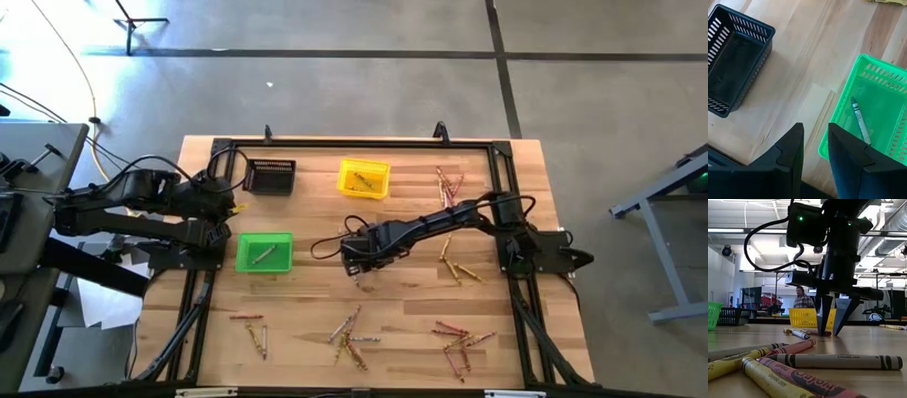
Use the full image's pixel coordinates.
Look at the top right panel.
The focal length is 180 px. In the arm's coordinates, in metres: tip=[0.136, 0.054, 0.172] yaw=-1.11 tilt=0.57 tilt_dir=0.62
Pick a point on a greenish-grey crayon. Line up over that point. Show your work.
Greenish-grey crayon: at (860, 121)
Going straight down, the gripper lands at: (819, 136)
Offset right in the image ≈ 0.065 m
Offset up in the image ≈ 0.021 m
Image right, in the arm's axes = (cos(yaw), sin(yaw)) = (cos(-1.11), sin(-1.11)) = (0.445, -0.896)
Image up, in the arm's axes = (-sin(yaw), cos(yaw)) = (0.896, 0.445)
Move = offset right × image right + offset up × image up = 0.065 × (0.445, -0.896) + 0.021 × (0.896, 0.445) = (0.048, -0.049) m
Goal = tip + move = (0.136, 0.054) + (0.048, -0.049) = (0.184, 0.005) m
Distance to move = √(0.048² + (-0.049)²) = 0.069 m
Lined up before moving (within 0.02 m)? 0.069 ≥ 0.02, so no
